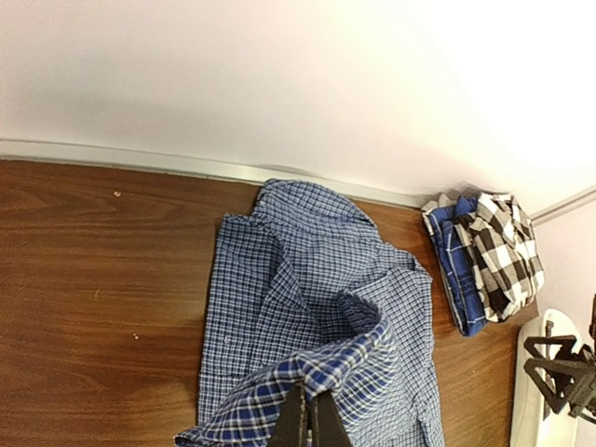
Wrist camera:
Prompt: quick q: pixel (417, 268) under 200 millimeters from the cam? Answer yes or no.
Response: No

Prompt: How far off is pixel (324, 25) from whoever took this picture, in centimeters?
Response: It's roughly 22.8 centimeters from the lens.

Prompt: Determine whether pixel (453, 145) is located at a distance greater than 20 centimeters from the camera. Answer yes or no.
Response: Yes

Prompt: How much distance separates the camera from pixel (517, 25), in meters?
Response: Depth: 0.211 meters.

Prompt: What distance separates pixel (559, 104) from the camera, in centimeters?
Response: Pixel (559, 104) sits about 31.1 centimeters away.

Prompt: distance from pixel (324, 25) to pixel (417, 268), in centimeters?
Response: Approximately 35.4 centimeters.

